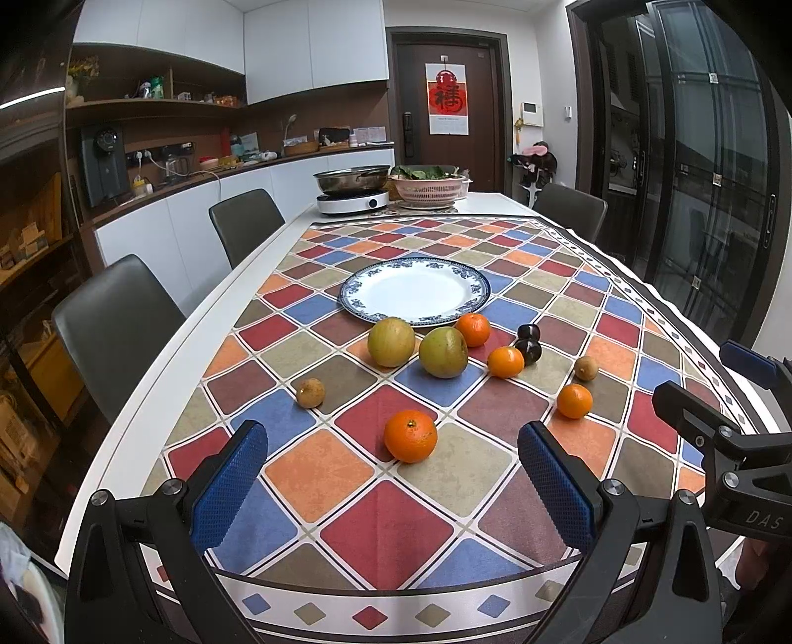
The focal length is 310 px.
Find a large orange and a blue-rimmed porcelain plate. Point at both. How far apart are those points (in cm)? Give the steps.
Large orange: at (411, 432), depth ≈ 21.0 cm
Blue-rimmed porcelain plate: at (427, 292), depth ≈ 44.4 cm
Difference in the image plane ≈ 14.0 cm
Depth difference = 44.4 - 21.0 = 23.4 cm
Total distance = sqrt(difference in the image plane^2 + depth difference^2) = sqrt(14.0^2 + 23.4^2) = 27.3 cm
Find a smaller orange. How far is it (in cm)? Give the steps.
Location: (504, 363)
Edges: (506, 346), (506, 378)
Apparent span = 378 - 346 = 32 px
True span ≈ 3.1 cm
Depth = focal length * true span / apparent span = 310 * 3.1 / 32 = 30.0 cm
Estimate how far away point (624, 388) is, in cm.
25.5
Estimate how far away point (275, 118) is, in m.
1.782
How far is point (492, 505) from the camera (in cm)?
18.4
